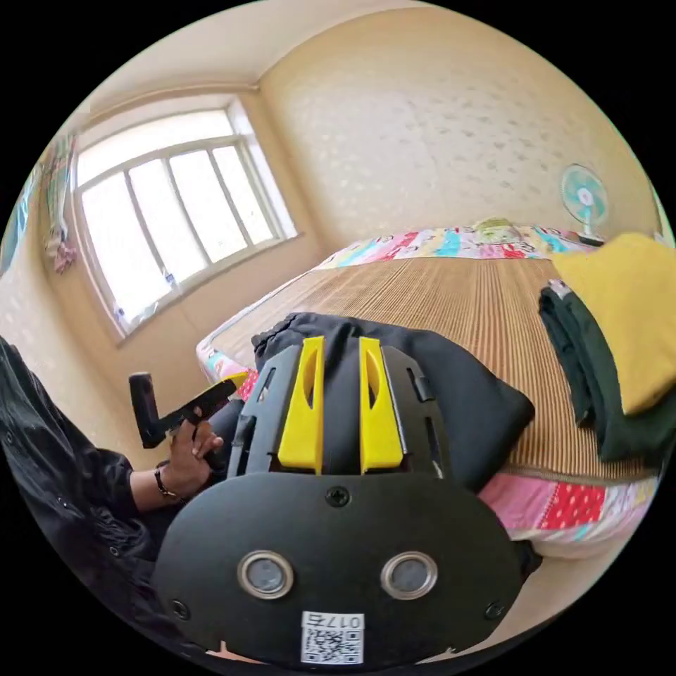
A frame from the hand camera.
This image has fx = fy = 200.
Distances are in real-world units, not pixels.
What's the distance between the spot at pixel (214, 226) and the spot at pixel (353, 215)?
approx. 126.0 cm
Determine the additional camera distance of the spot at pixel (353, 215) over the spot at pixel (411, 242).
approx. 44.8 cm
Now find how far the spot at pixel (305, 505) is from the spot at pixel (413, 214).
approx. 175.2 cm
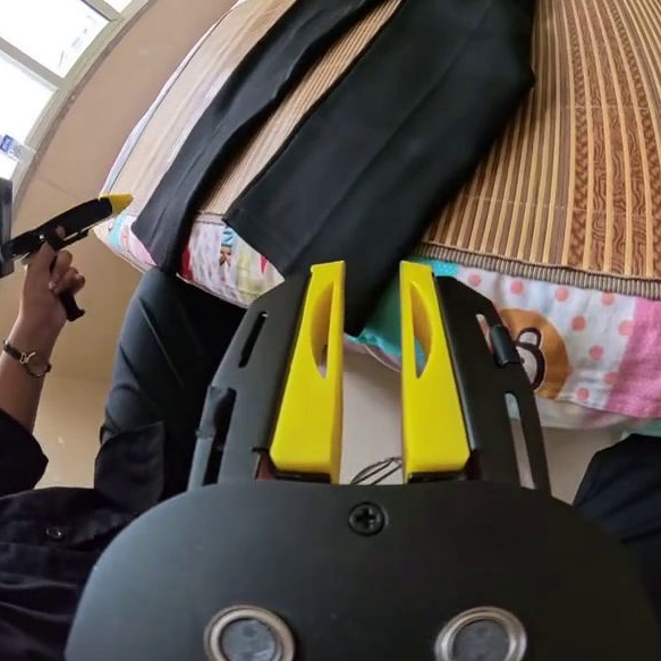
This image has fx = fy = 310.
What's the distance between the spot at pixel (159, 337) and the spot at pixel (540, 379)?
approx. 42.2 cm
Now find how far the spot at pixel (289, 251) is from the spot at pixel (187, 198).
approx. 23.1 cm
